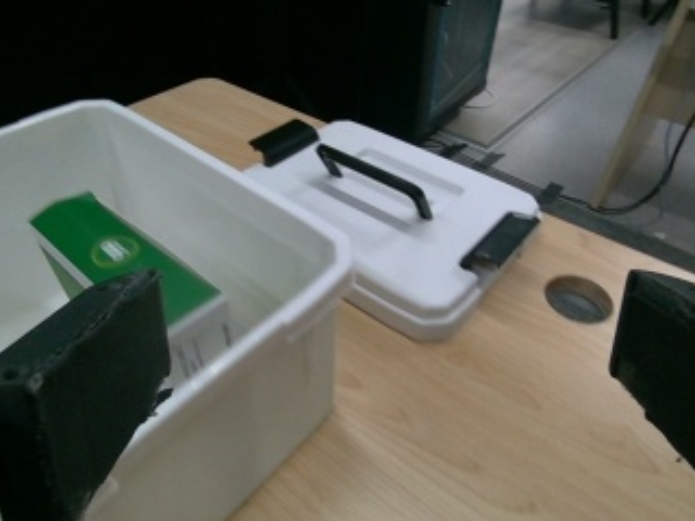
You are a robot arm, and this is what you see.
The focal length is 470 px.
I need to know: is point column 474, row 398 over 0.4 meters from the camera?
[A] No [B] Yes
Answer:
[A]
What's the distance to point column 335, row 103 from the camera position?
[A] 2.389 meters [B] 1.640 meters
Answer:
[B]
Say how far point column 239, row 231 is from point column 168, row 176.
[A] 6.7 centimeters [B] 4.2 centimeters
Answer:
[A]
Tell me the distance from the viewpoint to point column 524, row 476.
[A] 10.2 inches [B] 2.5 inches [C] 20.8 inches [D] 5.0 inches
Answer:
[A]
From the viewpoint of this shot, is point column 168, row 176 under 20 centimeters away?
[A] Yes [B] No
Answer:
[B]
